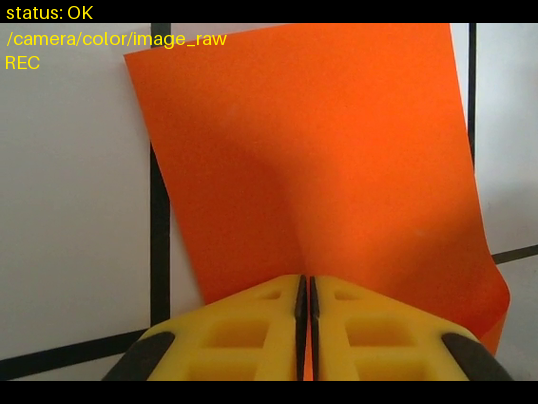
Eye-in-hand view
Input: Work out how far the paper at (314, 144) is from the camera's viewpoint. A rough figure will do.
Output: Roughly 10 centimetres.
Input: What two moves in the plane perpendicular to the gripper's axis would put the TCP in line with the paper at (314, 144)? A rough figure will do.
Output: That's 0 centimetres to the right and 3 centimetres up.
